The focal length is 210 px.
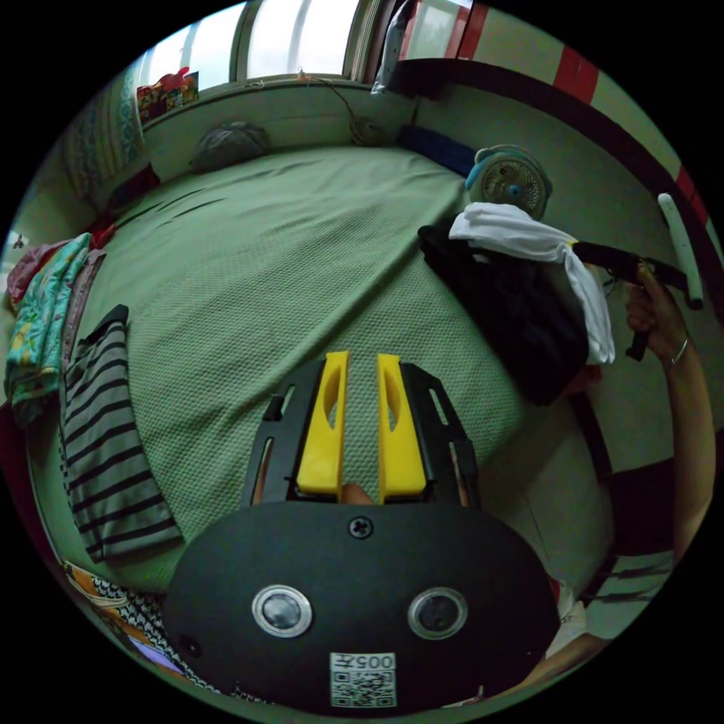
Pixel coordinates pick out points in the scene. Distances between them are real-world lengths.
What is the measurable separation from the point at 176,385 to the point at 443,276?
52.3 cm

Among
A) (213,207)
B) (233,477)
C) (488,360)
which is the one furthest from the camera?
(213,207)

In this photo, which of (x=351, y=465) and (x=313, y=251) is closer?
(x=351, y=465)

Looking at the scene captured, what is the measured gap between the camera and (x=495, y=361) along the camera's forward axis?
1.168 feet

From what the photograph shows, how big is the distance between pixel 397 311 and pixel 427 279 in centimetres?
11.8

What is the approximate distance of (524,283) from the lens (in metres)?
0.271

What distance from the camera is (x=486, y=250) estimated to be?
0.302 meters

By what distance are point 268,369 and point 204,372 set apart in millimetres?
107

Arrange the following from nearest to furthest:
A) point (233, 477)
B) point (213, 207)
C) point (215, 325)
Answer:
point (233, 477) → point (215, 325) → point (213, 207)

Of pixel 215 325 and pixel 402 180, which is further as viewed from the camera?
pixel 402 180

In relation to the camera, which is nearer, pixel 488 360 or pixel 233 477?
pixel 233 477

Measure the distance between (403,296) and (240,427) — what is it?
0.349m

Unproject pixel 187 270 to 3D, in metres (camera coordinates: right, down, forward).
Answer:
(-0.393, -0.214, 0.336)

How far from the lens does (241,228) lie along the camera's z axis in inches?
16.21

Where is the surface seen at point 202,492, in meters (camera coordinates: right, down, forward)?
(-0.230, 0.174, 0.213)

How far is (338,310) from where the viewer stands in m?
0.339

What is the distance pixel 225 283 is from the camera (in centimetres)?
33.5

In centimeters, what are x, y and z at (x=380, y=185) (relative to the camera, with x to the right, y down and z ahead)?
(5.2, -66.0, 60.2)

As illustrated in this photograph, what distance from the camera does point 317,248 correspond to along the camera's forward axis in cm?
40.5

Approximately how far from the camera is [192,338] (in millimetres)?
282

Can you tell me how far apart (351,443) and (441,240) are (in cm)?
39.2

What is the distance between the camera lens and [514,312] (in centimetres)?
29.0

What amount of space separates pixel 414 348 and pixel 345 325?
0.393 feet
